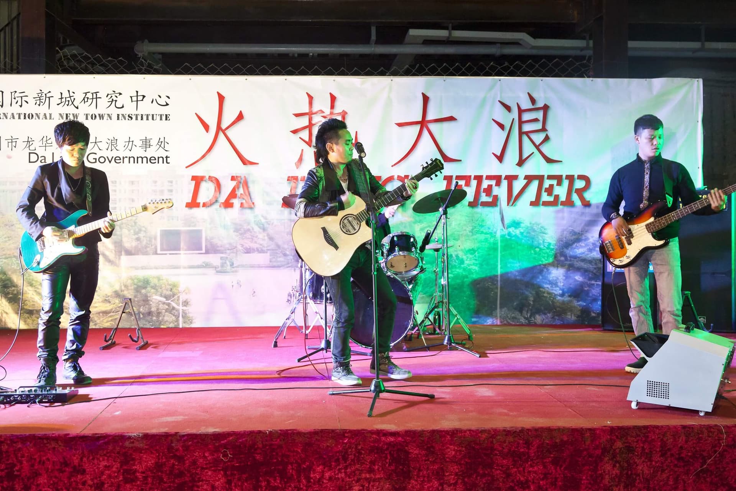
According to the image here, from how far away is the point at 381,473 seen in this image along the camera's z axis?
9.87 feet

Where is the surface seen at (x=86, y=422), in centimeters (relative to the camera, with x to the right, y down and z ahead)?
(-156, 98, 325)

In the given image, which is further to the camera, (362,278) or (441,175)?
(441,175)

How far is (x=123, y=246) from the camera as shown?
280 inches

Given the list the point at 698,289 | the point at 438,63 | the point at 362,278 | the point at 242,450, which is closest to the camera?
the point at 242,450

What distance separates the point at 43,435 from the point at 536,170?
19.8 ft

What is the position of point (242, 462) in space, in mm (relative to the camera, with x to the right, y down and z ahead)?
(-639, 1098, 2969)

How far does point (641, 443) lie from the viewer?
122 inches

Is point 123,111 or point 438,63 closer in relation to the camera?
point 123,111

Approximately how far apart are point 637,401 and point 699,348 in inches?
18.8

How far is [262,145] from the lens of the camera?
7156mm

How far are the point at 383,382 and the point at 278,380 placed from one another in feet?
2.60

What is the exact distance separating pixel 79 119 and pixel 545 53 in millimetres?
6408

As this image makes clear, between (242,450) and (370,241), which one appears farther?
(370,241)

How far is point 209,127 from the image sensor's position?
23.4 ft

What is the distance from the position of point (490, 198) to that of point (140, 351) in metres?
4.36

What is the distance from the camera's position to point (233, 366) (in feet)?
16.3

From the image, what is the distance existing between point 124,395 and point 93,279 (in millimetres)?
995

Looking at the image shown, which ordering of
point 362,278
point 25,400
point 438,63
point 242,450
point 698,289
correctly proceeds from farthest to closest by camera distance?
1. point 438,63
2. point 698,289
3. point 362,278
4. point 25,400
5. point 242,450

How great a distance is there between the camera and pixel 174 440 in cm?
297

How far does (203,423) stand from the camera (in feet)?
10.5

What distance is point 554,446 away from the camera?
10.1 ft

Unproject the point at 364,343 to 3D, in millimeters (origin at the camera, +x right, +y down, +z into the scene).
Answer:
(-29, 862, 5133)
